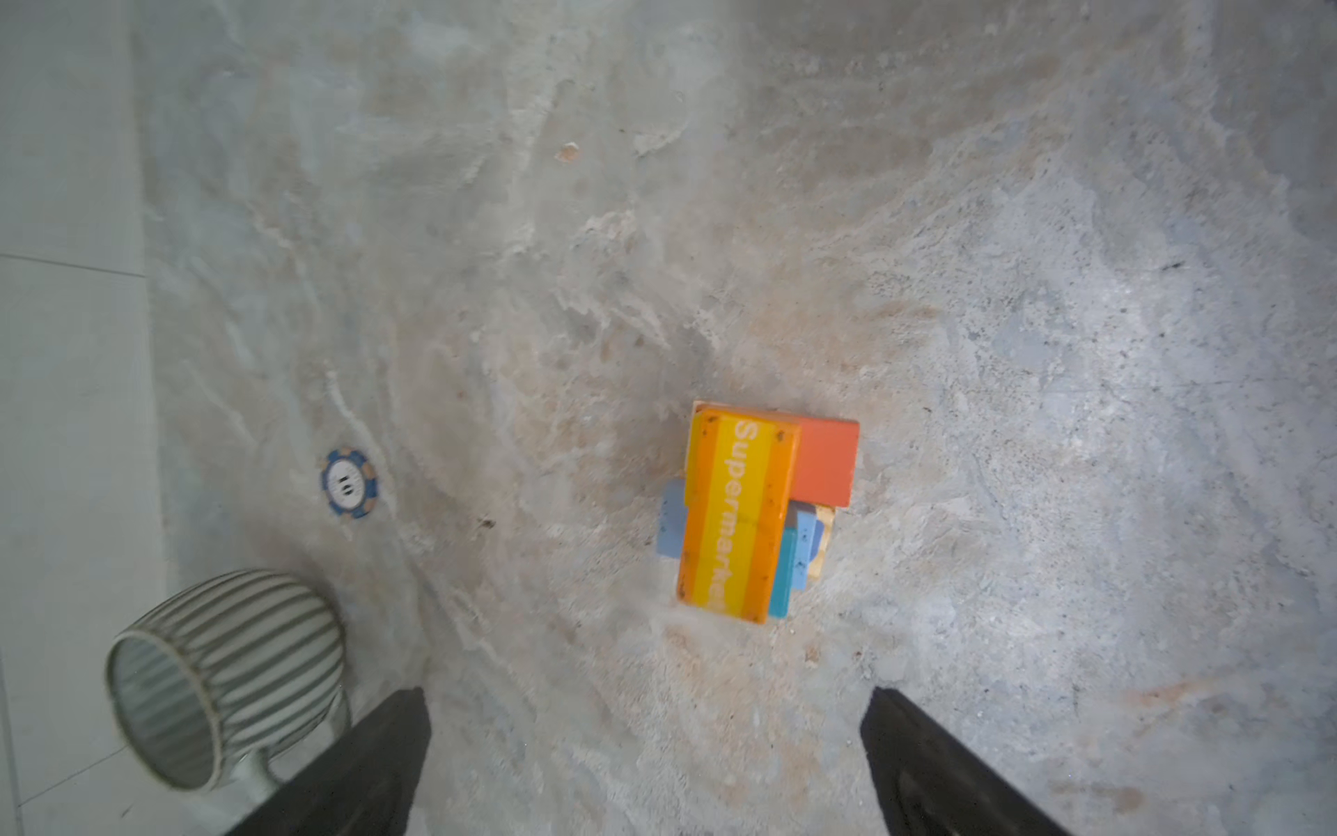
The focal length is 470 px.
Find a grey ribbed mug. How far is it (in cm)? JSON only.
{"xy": [225, 671], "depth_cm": 22.4}
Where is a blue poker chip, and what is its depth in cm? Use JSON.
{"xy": [350, 474], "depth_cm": 27.6}
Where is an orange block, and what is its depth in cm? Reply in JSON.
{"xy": [829, 448], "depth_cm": 17.2}
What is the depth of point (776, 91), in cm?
18.7
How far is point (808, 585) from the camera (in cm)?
20.9
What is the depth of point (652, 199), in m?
0.21
